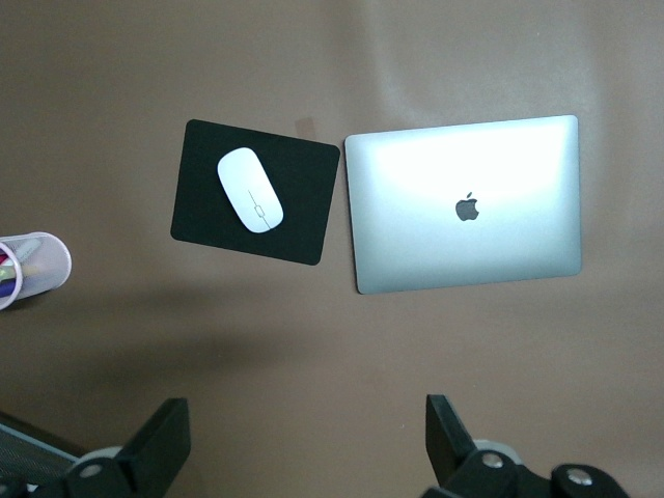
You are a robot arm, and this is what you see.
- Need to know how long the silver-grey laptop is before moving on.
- 30.2cm
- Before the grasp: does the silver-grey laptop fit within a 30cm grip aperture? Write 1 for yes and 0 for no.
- 1
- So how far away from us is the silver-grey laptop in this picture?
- 52.9cm
